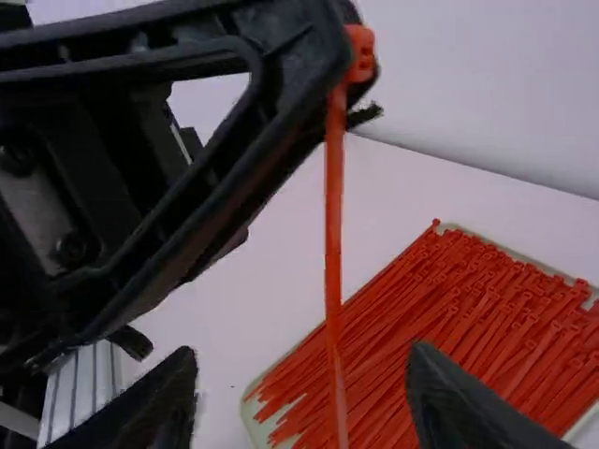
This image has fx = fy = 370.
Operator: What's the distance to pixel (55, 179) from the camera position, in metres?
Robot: That's 0.075 metres.
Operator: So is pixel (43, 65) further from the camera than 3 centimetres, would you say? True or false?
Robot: True
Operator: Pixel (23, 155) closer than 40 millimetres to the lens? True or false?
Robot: False
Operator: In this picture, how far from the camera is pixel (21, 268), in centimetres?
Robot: Pixel (21, 268) sits about 7.4 centimetres away.
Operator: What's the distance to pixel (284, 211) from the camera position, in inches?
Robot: Pixel (284, 211) sits about 29.6 inches away.
